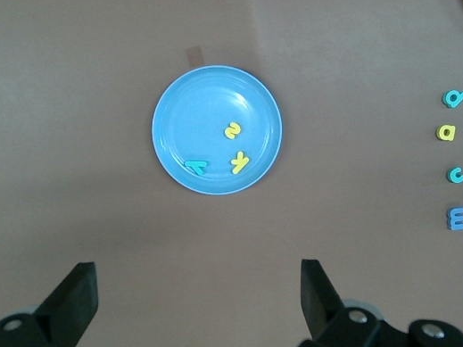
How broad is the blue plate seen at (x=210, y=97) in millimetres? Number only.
196
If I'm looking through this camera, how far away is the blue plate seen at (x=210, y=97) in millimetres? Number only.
538
